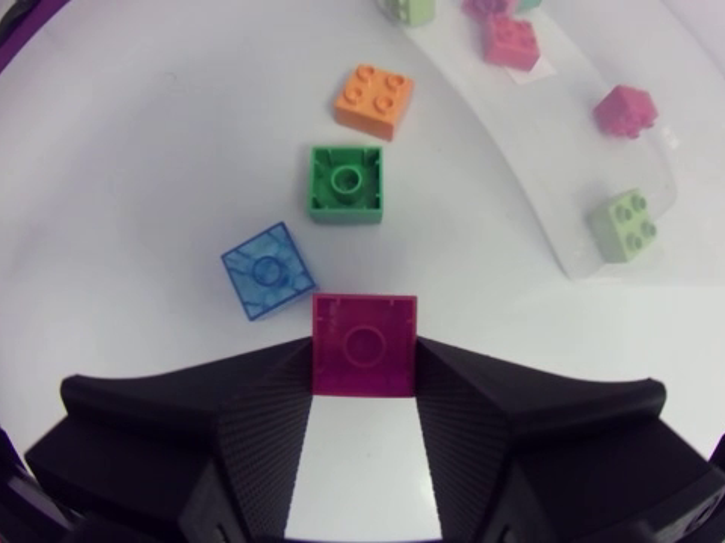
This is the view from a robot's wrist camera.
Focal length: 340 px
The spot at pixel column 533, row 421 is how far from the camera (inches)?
Approx. 1.6in.
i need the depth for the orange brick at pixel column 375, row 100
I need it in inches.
Approx. 6.0in.
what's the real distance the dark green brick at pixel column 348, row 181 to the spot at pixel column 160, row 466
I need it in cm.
Approx. 13.5cm.
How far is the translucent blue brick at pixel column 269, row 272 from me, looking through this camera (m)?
Approx. 0.138m.
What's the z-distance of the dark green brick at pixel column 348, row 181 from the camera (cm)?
Approx. 15.1cm.
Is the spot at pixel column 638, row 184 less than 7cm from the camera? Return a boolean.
False
